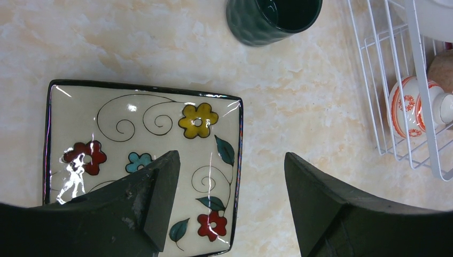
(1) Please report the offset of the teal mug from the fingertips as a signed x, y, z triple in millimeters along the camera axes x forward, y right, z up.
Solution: (85, 36, 129)
